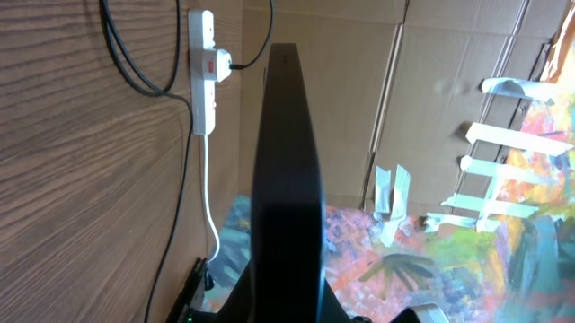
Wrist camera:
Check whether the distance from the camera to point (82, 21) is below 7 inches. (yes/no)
no
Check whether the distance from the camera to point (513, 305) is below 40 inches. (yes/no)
no
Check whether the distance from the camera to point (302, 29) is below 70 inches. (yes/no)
yes
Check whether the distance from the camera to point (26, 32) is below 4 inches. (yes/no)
no
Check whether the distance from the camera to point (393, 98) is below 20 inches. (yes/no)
no
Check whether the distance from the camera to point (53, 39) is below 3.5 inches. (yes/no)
no
